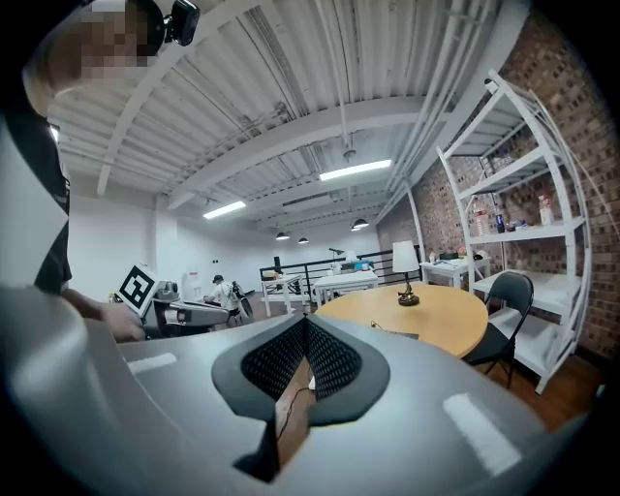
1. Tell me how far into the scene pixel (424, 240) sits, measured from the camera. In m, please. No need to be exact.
Roughly 2.83 m from the viewpoint.
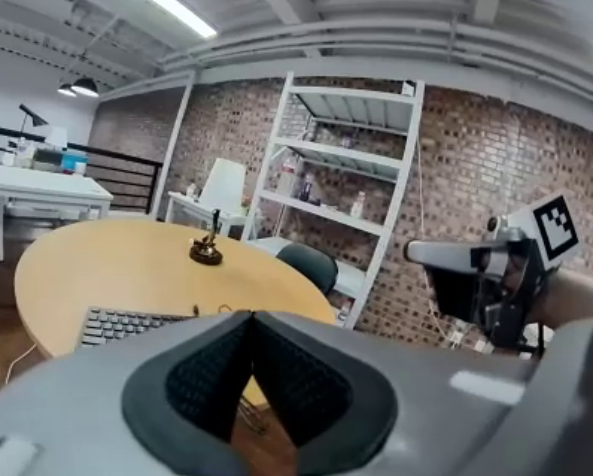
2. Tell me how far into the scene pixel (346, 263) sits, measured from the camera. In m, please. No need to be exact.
Roughly 2.10 m from the viewpoint.
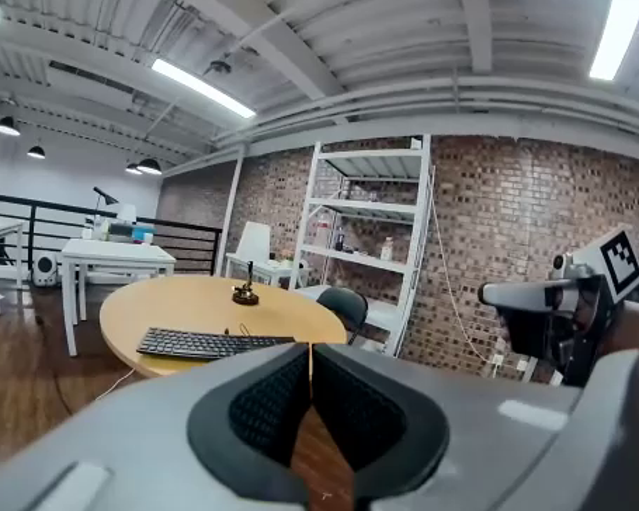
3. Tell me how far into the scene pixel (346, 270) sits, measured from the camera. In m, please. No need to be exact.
Roughly 2.33 m from the viewpoint.
